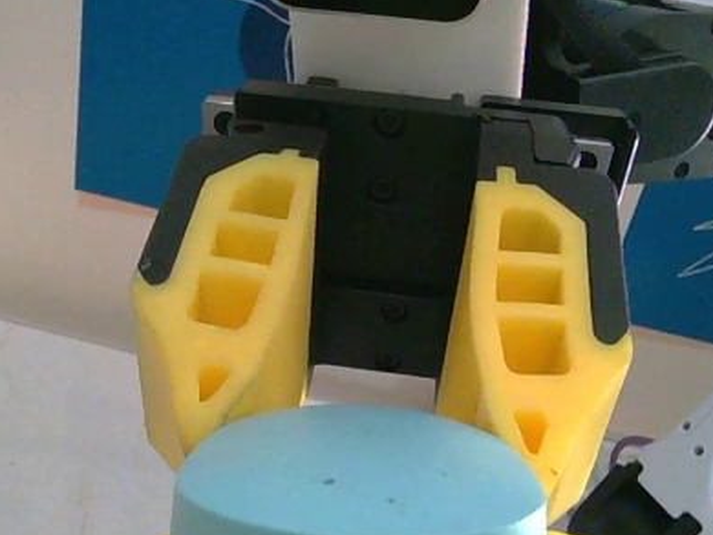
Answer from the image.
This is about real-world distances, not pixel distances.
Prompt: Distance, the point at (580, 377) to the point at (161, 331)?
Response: roughly 64 millimeters

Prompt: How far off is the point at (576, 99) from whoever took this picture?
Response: roughly 216 millimeters

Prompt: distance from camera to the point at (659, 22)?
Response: roughly 228 millimeters

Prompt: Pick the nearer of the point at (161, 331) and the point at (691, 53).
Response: the point at (161, 331)

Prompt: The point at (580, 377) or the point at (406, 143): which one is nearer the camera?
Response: the point at (580, 377)

